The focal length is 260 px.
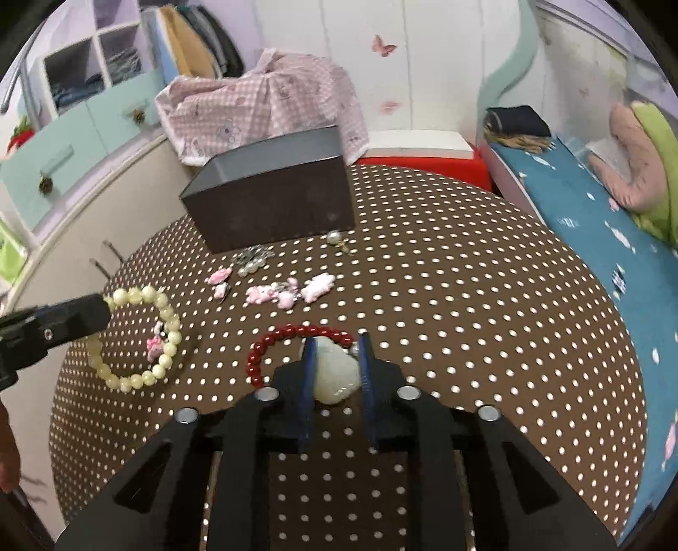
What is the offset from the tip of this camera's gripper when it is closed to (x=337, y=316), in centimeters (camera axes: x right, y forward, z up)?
(0.1, 3.8, 1.5)

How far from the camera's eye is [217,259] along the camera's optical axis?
0.23 metres

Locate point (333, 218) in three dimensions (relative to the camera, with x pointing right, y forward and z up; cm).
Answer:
(-0.1, 21.1, 5.2)

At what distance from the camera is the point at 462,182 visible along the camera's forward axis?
9.75 inches

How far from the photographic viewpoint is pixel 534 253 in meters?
0.17

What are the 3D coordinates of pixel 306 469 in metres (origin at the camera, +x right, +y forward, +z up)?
(-0.014, 0.108, -0.095)

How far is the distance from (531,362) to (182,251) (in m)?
0.33

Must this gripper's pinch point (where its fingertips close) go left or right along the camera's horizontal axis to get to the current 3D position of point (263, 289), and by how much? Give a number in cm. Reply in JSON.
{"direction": "left", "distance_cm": 5.2}

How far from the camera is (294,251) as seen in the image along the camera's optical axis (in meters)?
0.21

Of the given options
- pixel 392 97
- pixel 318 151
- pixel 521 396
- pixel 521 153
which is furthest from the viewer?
pixel 392 97

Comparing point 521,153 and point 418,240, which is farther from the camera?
point 521,153

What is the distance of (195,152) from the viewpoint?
73.5 cm

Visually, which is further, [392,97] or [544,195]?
[392,97]

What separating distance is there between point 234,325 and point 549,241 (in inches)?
10.82

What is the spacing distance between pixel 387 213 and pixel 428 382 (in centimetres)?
15.4

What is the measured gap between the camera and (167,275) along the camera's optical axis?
0.756 feet

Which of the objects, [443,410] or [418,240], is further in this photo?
[418,240]

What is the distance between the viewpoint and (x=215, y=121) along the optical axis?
25.75 inches

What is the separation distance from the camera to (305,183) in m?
0.19

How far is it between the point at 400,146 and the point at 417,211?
104.3cm

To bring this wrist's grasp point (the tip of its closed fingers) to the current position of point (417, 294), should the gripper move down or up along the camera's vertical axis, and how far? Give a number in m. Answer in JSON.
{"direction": "up", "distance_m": 0.029}

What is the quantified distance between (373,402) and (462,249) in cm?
15.3

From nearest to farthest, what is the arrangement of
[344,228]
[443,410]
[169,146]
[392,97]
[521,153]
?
[443,410]
[344,228]
[169,146]
[521,153]
[392,97]

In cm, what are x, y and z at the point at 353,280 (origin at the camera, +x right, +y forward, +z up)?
(1.3, 18.4, 0.1)

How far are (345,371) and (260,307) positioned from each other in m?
0.09

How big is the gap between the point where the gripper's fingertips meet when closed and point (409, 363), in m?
0.04

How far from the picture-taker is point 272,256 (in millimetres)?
216
